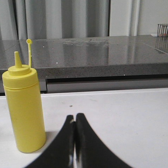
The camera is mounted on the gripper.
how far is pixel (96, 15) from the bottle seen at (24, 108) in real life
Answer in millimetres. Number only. 961
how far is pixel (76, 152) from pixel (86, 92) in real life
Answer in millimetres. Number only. 501
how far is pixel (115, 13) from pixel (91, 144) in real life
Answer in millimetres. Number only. 1129
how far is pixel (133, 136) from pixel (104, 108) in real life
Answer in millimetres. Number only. 131
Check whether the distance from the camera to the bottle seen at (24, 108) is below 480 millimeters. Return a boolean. true
